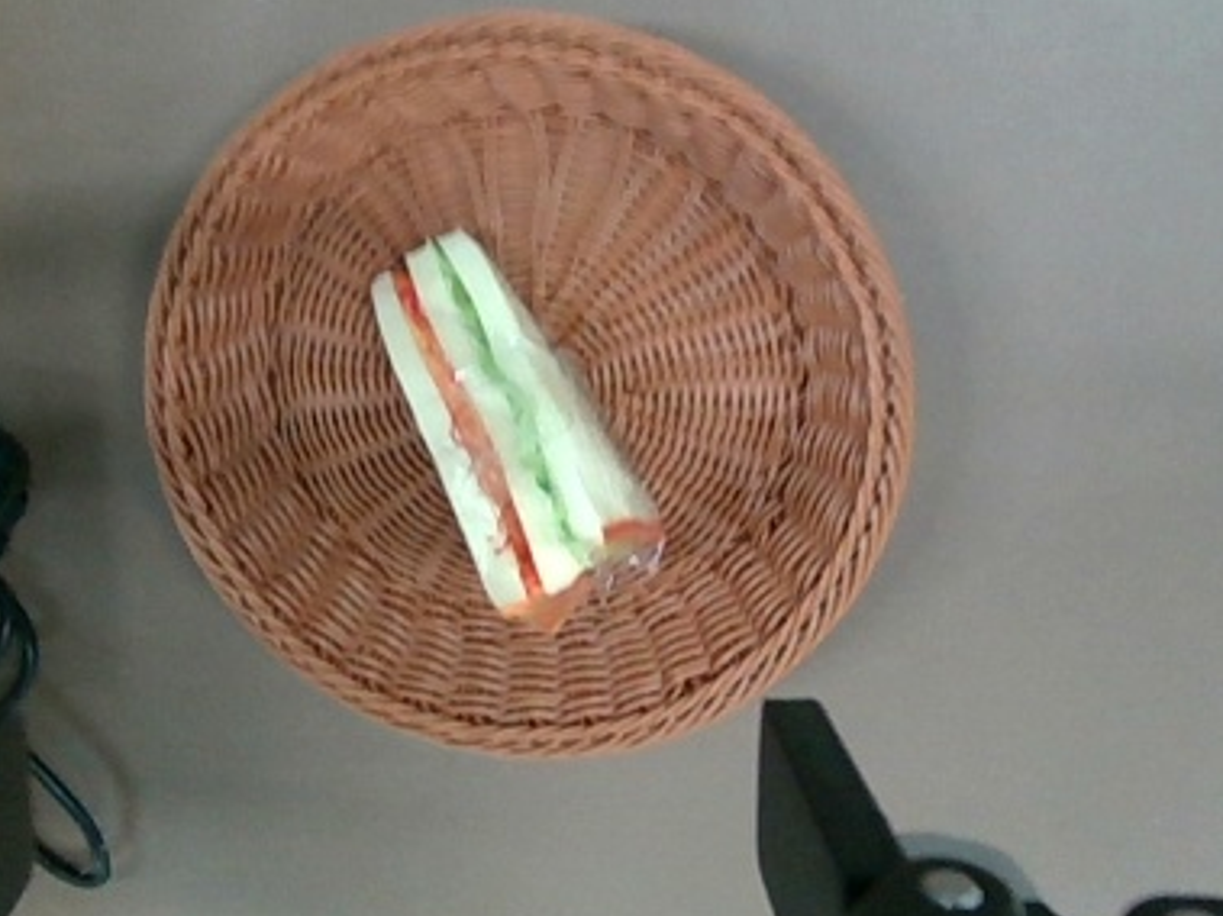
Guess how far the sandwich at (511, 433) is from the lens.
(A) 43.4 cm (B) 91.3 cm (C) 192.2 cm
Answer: (A)
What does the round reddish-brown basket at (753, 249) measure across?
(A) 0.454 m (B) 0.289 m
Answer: (B)
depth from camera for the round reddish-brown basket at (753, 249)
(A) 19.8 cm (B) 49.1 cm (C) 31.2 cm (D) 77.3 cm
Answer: (B)
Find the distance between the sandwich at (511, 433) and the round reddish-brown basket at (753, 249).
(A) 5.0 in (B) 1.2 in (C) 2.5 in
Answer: (A)
